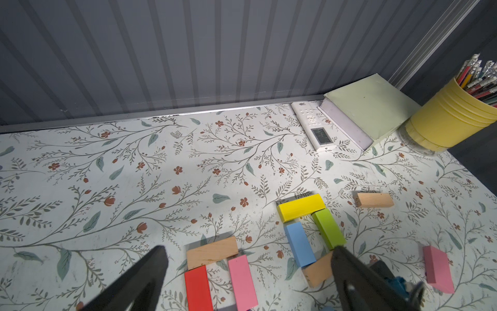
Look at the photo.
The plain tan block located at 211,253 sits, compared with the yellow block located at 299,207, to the left in the photo.
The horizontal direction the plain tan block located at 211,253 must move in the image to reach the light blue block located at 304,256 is right.
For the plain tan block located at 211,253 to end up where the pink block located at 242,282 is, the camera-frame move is 0.05 metres to the right, 0.03 metres down and 0.01 metres back.
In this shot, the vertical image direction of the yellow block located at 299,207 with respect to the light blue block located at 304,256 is up.
